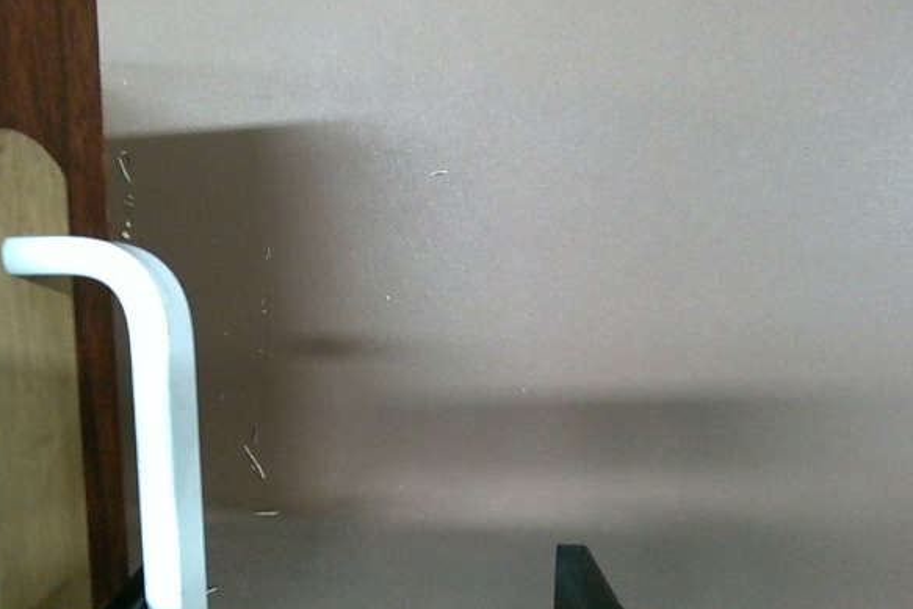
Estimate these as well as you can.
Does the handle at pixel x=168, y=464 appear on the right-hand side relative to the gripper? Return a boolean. false
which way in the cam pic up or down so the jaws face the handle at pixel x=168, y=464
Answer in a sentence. Go up to aim at the handle at pixel x=168, y=464.
